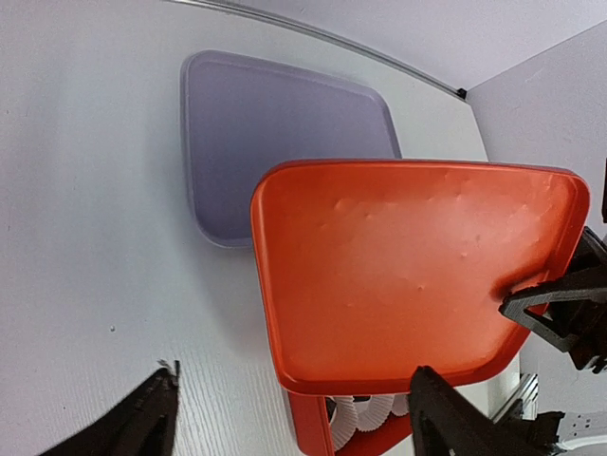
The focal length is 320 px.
Question: Give an estimate of the distance between the spot at 159,175 and the spot at 97,388. Give it in centimetres. Answer in JSON.
Answer: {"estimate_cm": 19.4}

Question: Tell me how far into the scene the spot at 97,388 sits, measured from the camera. Give it in centimetres. Answer in JSON.
Answer: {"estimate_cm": 20.4}

Question: How far is the spot at 302,223 from me, looking through this camera (centimetres)? Answer in JSON.
Answer: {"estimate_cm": 15.7}

Question: Which is farther from the spot the photo was taken from, the spot at 366,180 or the spot at 111,227? Answer in JSON.
Answer: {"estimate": "spot at 111,227"}

Question: Tell me how far it is between the spot at 216,55 and the spot at 366,180. Give it in centimetres. Answer in JSON.
Answer: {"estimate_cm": 28.0}

Question: distance camera the spot at 145,243
Give it in centimetres. Answer in JSON.
Answer: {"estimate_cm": 25.6}

